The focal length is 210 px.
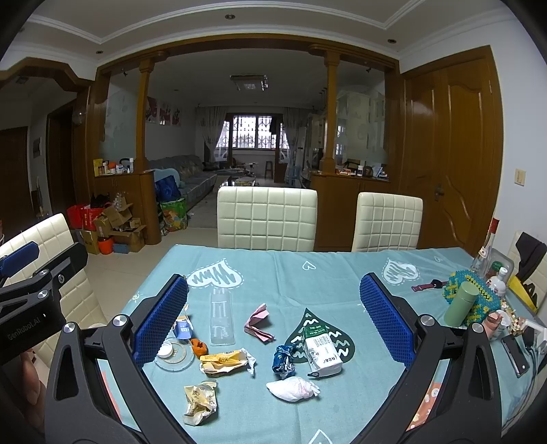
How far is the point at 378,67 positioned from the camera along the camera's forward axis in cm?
176.9

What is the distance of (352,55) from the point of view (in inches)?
64.02

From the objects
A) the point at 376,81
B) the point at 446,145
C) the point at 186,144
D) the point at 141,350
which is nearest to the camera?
the point at 141,350

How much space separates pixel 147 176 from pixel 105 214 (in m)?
0.68

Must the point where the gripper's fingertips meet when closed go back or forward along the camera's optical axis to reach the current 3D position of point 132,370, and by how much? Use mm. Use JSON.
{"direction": "back", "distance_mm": 85}

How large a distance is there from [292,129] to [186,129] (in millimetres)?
2733

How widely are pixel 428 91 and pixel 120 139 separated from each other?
356.0cm

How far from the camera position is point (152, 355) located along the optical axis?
0.07 meters

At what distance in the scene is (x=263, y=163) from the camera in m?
5.05

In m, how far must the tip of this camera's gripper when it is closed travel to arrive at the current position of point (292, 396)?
0.27

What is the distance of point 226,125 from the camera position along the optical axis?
4.86 metres

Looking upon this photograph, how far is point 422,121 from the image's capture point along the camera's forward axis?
1.48m

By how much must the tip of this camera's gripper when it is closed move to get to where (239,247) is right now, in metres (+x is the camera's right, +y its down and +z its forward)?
(-0.136, 0.078, 0.715)

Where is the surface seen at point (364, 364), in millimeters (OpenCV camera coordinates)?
(178, 282, 309)

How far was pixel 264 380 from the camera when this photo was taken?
287 mm

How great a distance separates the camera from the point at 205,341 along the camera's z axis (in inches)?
14.18

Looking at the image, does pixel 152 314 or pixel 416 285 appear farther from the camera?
pixel 416 285

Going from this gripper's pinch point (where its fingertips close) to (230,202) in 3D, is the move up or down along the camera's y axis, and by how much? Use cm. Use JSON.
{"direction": "up", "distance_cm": 10.1}

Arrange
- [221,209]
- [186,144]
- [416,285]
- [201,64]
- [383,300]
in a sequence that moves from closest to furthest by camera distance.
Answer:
[383,300] < [416,285] < [221,209] < [201,64] < [186,144]

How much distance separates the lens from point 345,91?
2.30 m

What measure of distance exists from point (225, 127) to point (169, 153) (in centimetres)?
160.0

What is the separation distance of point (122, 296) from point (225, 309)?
1.51m

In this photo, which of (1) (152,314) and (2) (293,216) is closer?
(1) (152,314)

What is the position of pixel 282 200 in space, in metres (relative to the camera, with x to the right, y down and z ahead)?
(0.035, -0.074, 0.818)

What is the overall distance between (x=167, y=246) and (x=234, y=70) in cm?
298.8

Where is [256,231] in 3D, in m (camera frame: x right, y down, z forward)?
(-0.066, 0.050, 0.838)

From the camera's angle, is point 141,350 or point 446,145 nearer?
point 141,350
